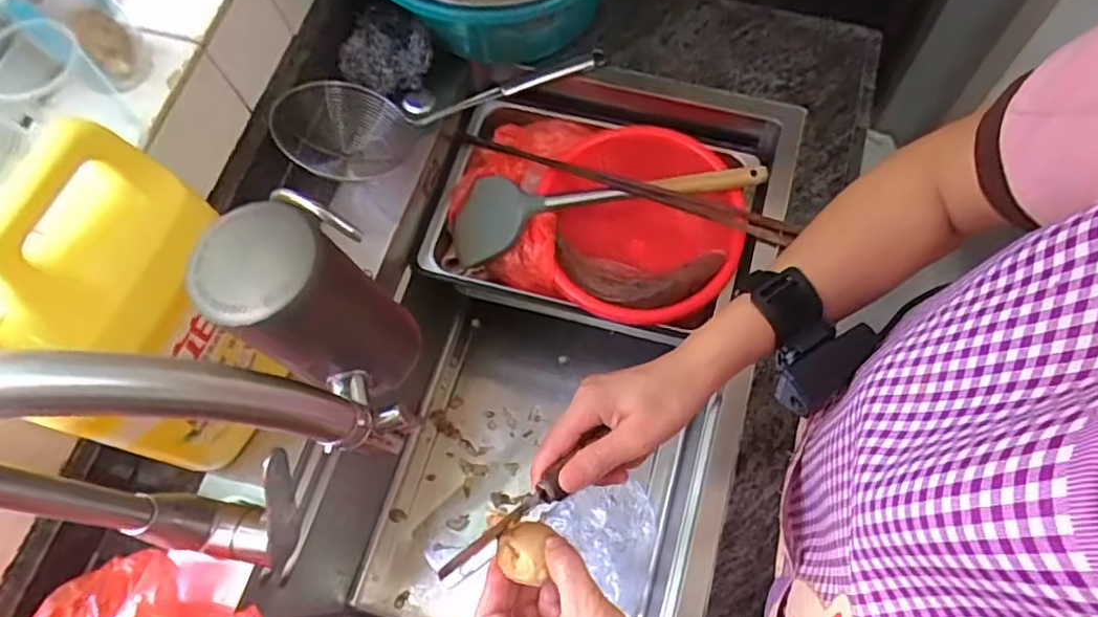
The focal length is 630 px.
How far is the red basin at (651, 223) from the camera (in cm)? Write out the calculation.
Edges: (550, 243), (744, 243)
Real size ≈ 22.0 cm
Size in pixels = 744 − 550 = 194 px
Distance = focal length × real size ÷ size in pixels = 630 × 22.0 ÷ 194 = 71.4 cm
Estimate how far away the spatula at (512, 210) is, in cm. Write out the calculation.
Edges: (455, 259), (766, 169)
Real size ≈ 35.7 cm
Size in pixels = √((766 − 455)² + (259 − 169)²) = 324 px
Distance = focal length × real size ÷ size in pixels = 630 × 35.7 ÷ 324 = 69.4 cm
